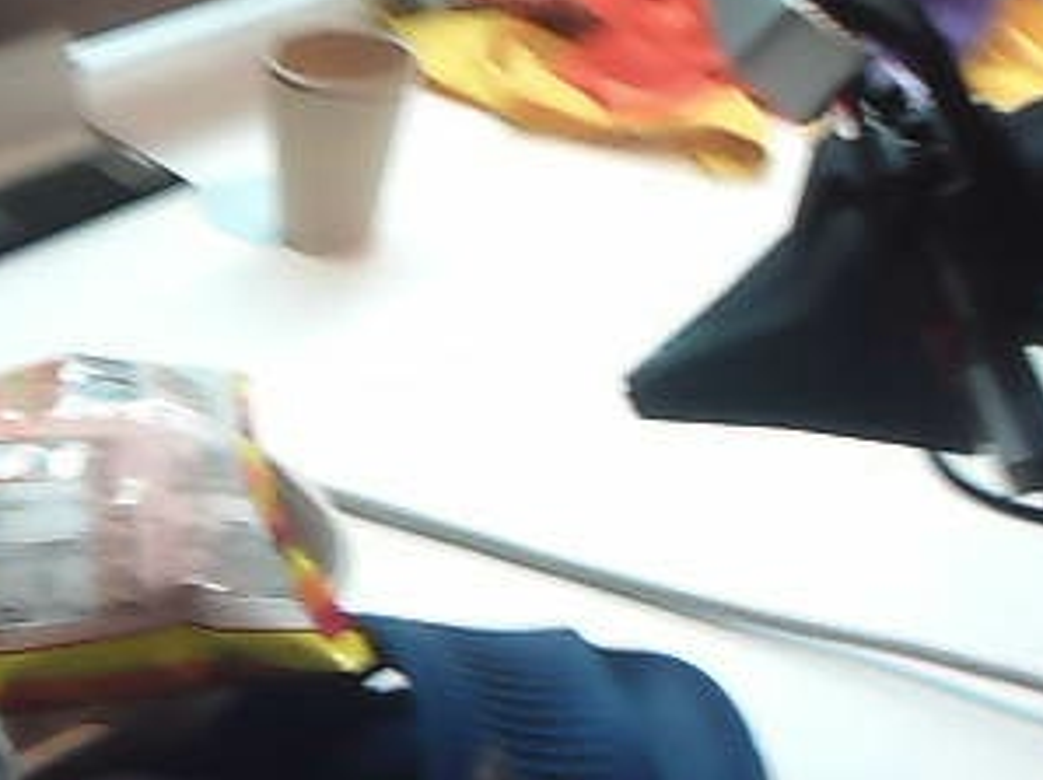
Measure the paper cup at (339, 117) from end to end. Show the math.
True span: about 11.1 cm
Edge pixels: (339, 29), (339, 250)
Span in the image = 250 - 29 = 221 px
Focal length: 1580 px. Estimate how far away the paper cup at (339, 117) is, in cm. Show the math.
Depth = focal length * true span / span in the image = 1580 * 11.1 / 221 = 79.4 cm
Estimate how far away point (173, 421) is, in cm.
49.6
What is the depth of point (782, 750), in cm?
54.6
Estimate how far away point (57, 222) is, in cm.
79.8
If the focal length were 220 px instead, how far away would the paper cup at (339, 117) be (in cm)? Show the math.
Depth = focal length * true span / span in the image = 220 * 11.1 / 221 = 11.0 cm
